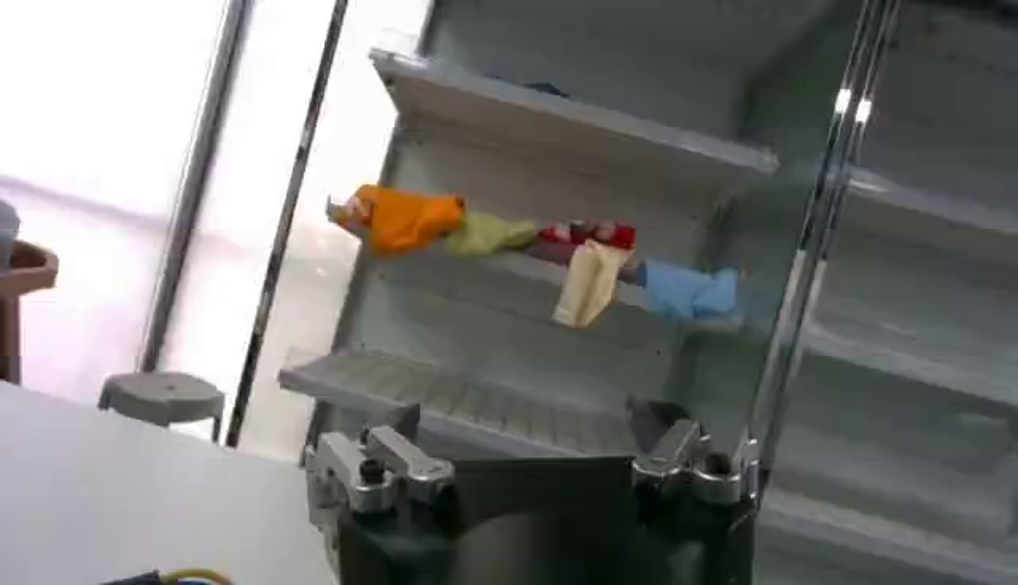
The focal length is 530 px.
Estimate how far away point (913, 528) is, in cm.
118.4
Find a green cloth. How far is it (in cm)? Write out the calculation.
Position in the image: (485, 234)
Edges: (452, 233), (536, 233)
Size in the image = 536 - 452 = 84 px
True size ≈ 17.1 cm
Distance from the camera = focal length × true size / size in the image = 530 × 17.1 / 84 = 107.9 cm
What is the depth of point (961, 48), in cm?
100.9
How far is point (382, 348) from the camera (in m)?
1.452
